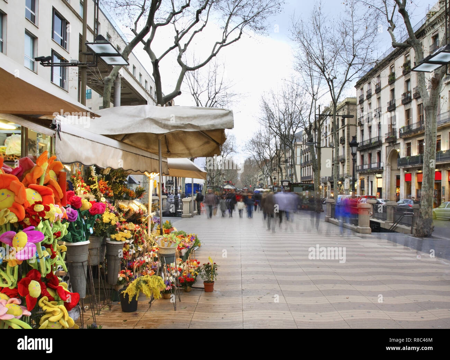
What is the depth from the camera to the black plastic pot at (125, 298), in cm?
439.8
